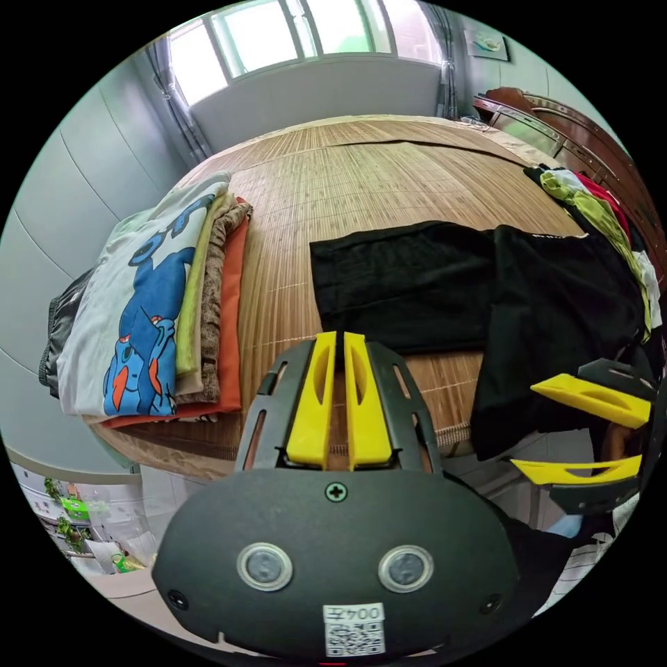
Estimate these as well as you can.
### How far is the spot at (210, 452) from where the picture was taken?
0.190 meters

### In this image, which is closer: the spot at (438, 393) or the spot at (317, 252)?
the spot at (438, 393)

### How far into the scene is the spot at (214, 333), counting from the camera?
0.201 meters

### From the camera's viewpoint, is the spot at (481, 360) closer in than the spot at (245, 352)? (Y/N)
Y

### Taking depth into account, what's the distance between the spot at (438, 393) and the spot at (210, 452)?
0.279 meters

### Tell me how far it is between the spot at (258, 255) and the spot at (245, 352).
0.182 meters

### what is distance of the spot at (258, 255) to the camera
0.310 meters

